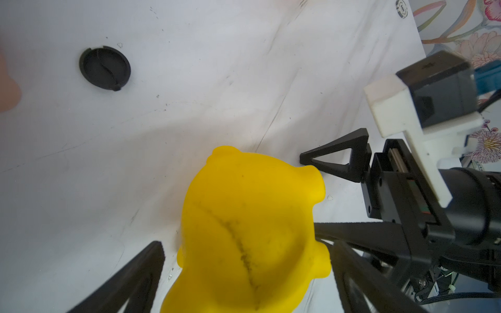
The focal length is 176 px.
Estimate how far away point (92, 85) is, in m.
0.15
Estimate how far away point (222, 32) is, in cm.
20.7
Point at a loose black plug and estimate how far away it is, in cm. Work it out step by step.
Location: (105, 68)
Edge pixels: (96, 86), (113, 48)
Apparent span = sqrt((113 - 96)^2 + (86 - 48)^2) = 42 px
Real span ≈ 3.5 cm
Distance from the camera = focal length * real span / apparent span = 176 * 3.5 / 42 = 14.7 cm
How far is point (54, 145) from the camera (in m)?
0.14
